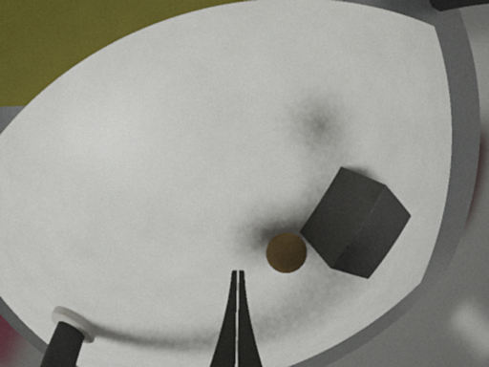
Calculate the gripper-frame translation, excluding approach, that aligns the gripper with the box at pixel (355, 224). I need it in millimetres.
101 mm to the right, then 27 mm up

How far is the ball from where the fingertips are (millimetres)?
About 55 mm

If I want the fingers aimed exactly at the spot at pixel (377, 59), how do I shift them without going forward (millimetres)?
168 mm to the right, then 197 mm up

